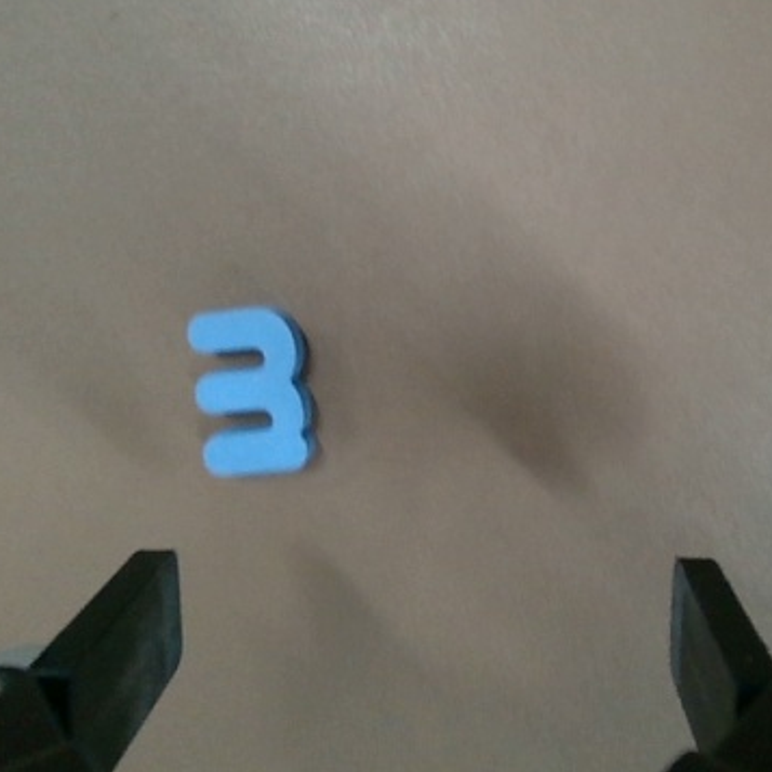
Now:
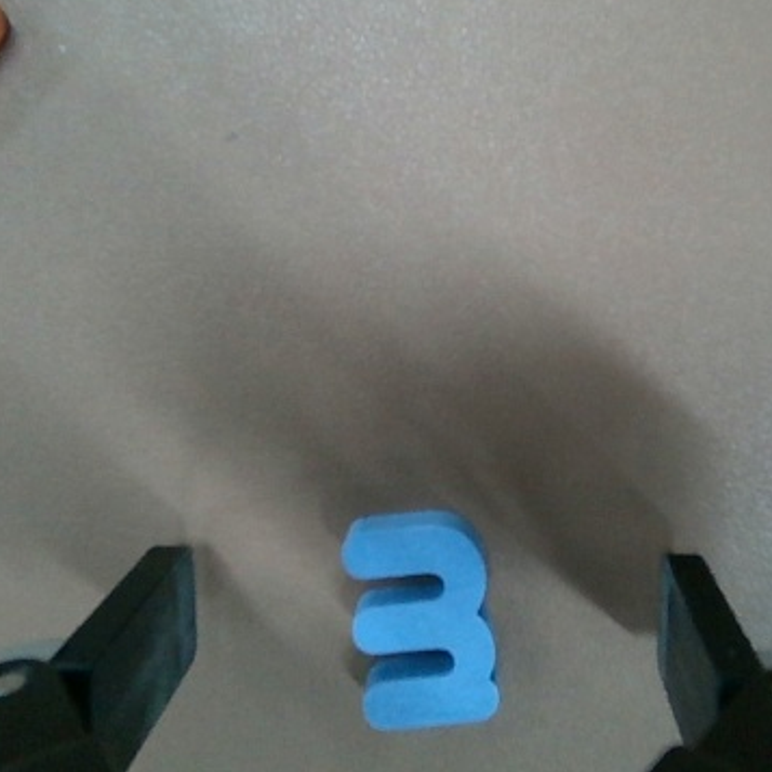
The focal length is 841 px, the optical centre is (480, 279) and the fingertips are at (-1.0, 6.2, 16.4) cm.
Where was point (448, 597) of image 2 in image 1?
[268, 368]
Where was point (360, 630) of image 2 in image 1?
[200, 394]
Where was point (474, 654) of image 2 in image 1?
[288, 415]
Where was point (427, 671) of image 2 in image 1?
[253, 428]
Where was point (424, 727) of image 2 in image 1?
[251, 474]
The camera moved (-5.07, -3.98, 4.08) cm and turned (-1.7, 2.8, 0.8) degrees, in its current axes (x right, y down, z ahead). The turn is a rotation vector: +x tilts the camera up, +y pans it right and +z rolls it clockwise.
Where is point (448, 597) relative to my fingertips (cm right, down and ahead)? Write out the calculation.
Match in image 1: (268, 368)
Lens distortion: small
Corrected for the turn = (268, 368) rotated by (1.7, -2.8, -0.8) degrees = (225, 347)
Disparity in y = 347 − 597 = -250 px
Pixels from centre = 347 − 279 = 68 px
Depth = (focal length × move down − pixels from centre × move ahead) / disparity = (841 × (-3.98) − 68 × 4.08) / (-250) = (-3347.18 − 277.44) / (-250) = -3624.62 / (-250) = 14.5 cm
Right of the camera = (x − centre x) × depth / focal length = (448 − 480) × 14.5 / 841 = -0.6 cm
Down from the camera = (y − centre y) × depth / focal length = (597 − 279) × 14.5 / 841 = 5.5 cm
Offset = (right, down, depth) − fingertips = (-0.6, 5.5, 14.5) − (-1.0, 6.2, 16.4) = (0.4, -0.7, -1.9) cm
Between the fingers? yes
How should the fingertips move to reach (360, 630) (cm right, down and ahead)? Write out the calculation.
Match in image 1: (200, 394)
Lens distortion: small
Corrected for the turn = (200, 394) rotated by (1.7, -2.8, -0.8) degrees = (156, 375)
Disparity in y = 375 − 630 = -255 px
Pixels from centre = 375 − 279 = 96 px
Depth = (focal length × move down − pixels from centre × move ahead) / disparity = (841 × (-3.98) − 96 × 4.08) / (-255) = (-3347.18 − 391.68) / (-255) = -3738.86 / (-255) = 14.7 cm
Right of the camera = (x − centre x) × depth / focal length = (360 − 480) × 14.7 / 841 = -2.1 cm
Down from the camera = (y − centre y) × depth / focal length = (630 − 279) × 14.7 / 841 = 6.1 cm
Offset = (right, down, depth) − fingertips = (-2.1, 6.1, 14.7) − (-1.0, 6.2, 16.4) = (-1.1, -0.1, -1.7) cm
Between the fingers? yes
